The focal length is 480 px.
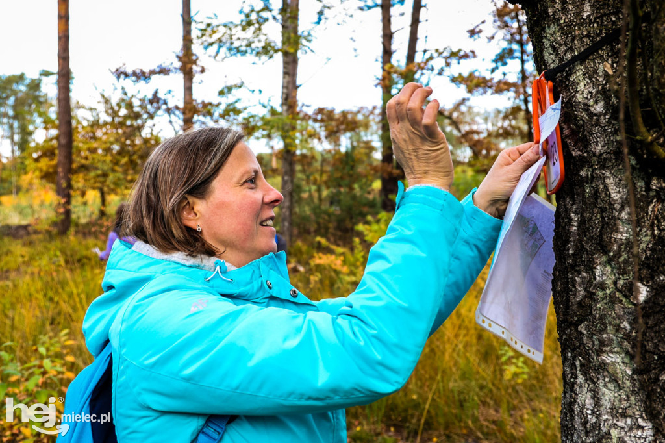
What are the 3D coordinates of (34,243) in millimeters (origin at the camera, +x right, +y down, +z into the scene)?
(-6246, 469, 9984)

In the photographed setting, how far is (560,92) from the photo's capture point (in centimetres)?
114

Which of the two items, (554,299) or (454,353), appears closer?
(554,299)

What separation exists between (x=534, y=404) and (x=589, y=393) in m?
2.19

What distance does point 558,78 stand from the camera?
3.79ft

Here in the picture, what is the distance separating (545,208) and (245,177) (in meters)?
0.83

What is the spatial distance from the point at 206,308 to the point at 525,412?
8.56 ft

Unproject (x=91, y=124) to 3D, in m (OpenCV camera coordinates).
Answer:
(-5.77, -2.33, 11.44)

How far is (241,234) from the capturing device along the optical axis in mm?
1344

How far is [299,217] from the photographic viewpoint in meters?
11.2

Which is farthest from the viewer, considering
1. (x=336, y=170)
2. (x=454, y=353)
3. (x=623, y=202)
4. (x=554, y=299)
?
(x=336, y=170)

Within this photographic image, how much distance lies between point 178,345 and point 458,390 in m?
2.68

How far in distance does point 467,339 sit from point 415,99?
2965 mm

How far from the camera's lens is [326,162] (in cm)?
1166

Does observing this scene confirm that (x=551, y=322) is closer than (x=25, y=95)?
Yes

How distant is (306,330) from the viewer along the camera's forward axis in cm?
100

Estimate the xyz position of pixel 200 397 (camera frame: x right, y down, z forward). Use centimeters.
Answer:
(-28, 37, 101)

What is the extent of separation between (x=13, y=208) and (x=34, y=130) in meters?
4.40

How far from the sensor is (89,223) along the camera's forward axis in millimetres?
12930

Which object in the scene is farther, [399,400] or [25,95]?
[25,95]

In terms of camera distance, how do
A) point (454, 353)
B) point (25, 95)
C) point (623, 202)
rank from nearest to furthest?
point (623, 202) → point (454, 353) → point (25, 95)

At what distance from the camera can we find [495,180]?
4.13ft

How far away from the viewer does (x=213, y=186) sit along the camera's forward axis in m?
1.37
